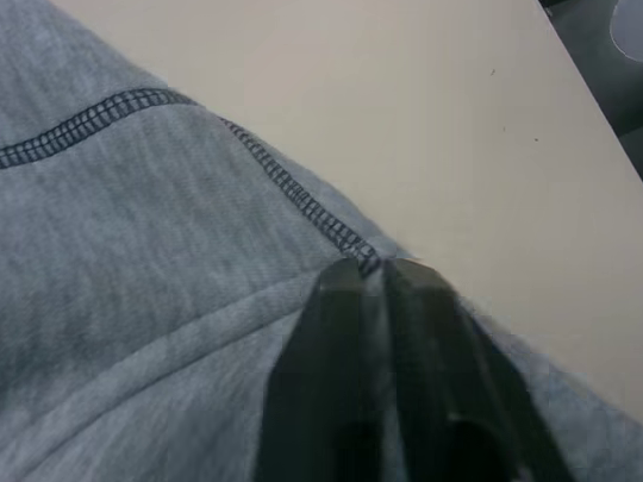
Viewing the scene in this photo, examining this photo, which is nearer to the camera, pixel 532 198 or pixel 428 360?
pixel 428 360

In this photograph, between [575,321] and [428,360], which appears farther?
[575,321]

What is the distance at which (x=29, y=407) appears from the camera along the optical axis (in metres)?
0.085

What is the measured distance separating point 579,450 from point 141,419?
78 millimetres

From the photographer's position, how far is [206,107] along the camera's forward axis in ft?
0.391

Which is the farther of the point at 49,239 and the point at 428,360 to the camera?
the point at 49,239

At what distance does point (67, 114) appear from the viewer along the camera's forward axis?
112 millimetres

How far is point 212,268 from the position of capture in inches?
3.93

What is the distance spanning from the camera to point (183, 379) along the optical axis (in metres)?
0.087

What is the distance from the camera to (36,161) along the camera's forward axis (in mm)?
110

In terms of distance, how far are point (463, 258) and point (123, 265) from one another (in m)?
0.076

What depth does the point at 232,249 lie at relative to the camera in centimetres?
10.2

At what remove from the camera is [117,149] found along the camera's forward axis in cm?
10.8

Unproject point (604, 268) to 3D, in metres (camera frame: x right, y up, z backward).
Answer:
(0.066, -0.006, -0.109)

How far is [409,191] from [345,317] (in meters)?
0.052

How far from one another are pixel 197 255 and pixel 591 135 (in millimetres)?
105

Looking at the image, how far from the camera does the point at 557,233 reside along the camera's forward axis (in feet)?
0.369

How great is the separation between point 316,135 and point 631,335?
0.086 m

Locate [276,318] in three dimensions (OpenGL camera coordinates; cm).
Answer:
(-0.9, -1.6, -9.5)

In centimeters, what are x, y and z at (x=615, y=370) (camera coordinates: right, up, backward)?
(6.2, -2.8, -9.8)

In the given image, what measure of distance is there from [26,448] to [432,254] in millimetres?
90
